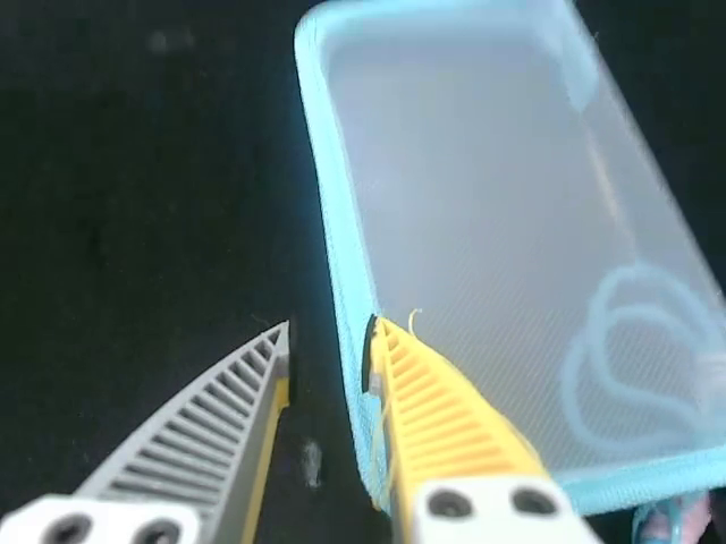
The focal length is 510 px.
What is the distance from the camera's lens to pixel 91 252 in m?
0.204

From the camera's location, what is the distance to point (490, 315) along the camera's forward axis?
19.3 cm

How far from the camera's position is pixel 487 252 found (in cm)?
20.4

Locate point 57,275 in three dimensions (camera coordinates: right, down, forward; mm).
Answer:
(-113, 4, 199)

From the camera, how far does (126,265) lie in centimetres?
20.2

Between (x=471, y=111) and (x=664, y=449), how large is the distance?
15.1cm

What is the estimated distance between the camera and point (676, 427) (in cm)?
17.5

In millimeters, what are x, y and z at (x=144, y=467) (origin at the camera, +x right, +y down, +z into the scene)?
(-33, 32, 83)

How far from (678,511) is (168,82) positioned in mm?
262

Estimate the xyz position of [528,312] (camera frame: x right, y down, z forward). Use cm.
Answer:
(6.7, 1.8, 19.4)

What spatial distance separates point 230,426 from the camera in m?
0.096

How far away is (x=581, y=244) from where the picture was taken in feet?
0.679

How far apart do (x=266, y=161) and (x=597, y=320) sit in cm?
14.7

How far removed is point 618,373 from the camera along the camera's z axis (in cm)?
18.5

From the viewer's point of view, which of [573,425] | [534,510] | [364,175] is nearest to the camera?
[534,510]

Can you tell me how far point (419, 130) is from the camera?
0.224 m

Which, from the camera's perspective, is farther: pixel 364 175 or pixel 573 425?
pixel 364 175

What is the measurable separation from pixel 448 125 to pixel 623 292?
3.89 inches

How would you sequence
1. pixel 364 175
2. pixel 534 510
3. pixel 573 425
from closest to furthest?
1. pixel 534 510
2. pixel 573 425
3. pixel 364 175

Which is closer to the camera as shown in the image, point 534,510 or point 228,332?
point 534,510

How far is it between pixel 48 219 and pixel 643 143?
10.18 inches

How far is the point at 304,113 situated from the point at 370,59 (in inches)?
1.56
